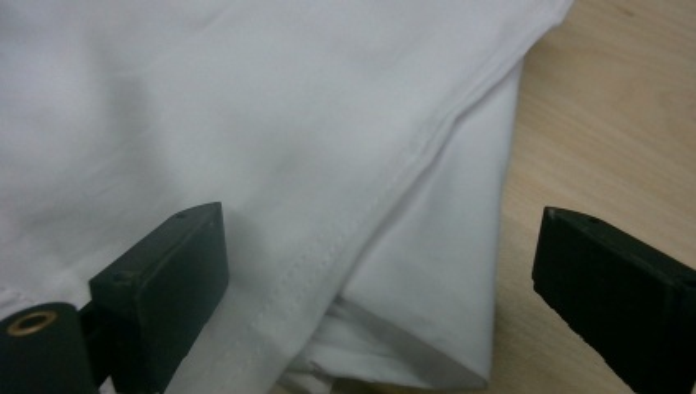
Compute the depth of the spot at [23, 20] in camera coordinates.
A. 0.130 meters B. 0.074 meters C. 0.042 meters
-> A.
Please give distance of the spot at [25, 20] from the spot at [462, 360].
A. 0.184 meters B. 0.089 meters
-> A.
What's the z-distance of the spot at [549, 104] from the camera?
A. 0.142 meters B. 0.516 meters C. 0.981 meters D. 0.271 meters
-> A.
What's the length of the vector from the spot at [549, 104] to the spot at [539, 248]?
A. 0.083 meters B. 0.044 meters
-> A.
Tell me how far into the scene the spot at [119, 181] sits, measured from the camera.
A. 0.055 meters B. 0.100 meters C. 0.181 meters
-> B.
